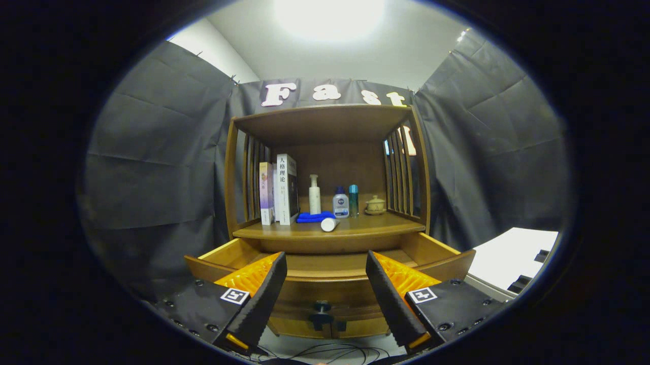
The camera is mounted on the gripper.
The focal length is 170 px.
> What's the camera's distance to the tabletop at x=355, y=230? No need to be exact.
around 17 inches
> I'd like the distance from the camera to the spot at x=367, y=68. No need to be exact.
around 68 inches
> How far is the spot at x=420, y=88 to the tabletop at x=355, y=230? No need to be exact.
around 73 inches
